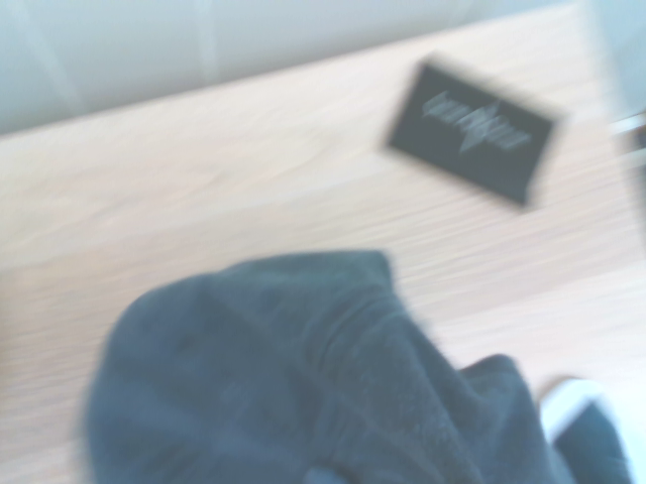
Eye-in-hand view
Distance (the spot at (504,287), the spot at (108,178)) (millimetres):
252
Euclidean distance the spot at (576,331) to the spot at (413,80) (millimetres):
191
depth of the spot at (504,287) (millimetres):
377
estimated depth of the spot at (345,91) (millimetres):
406
